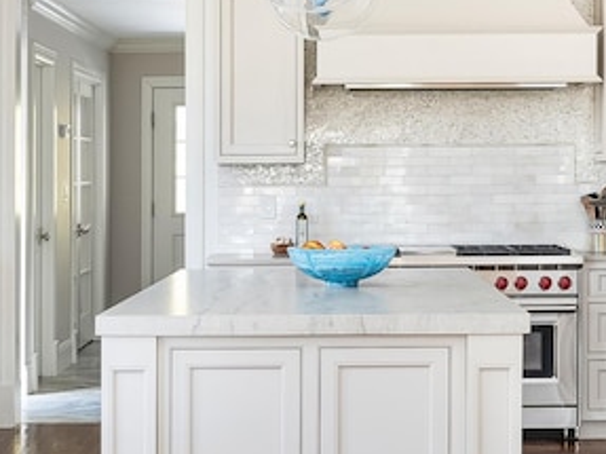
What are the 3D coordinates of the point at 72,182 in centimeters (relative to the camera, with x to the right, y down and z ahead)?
(-170, -33, 952)

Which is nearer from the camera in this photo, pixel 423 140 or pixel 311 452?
pixel 311 452

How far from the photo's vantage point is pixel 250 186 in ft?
22.0

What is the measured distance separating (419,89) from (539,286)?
126 centimetres

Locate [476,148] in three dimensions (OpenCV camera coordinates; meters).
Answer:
(0.91, -0.41, 6.71)

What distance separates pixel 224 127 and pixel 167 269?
15.6 feet

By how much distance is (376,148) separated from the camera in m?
6.74

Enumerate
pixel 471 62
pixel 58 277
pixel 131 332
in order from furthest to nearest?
1. pixel 58 277
2. pixel 471 62
3. pixel 131 332

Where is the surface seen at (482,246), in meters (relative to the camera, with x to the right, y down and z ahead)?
(0.92, 0.10, 6.58)

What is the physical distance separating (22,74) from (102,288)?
170 inches

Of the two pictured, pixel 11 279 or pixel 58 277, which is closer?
pixel 11 279

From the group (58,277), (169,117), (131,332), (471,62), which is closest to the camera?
(131,332)

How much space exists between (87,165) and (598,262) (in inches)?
205

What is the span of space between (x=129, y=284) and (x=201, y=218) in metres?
4.68

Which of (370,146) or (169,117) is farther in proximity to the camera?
(169,117)

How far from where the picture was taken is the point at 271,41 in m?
6.39

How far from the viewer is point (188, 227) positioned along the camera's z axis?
21.7 feet

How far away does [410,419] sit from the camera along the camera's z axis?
3445 mm

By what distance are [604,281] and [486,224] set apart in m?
0.77

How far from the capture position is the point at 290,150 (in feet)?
21.0

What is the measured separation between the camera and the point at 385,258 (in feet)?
13.0

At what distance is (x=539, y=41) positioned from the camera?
614 centimetres

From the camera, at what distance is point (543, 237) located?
670 cm
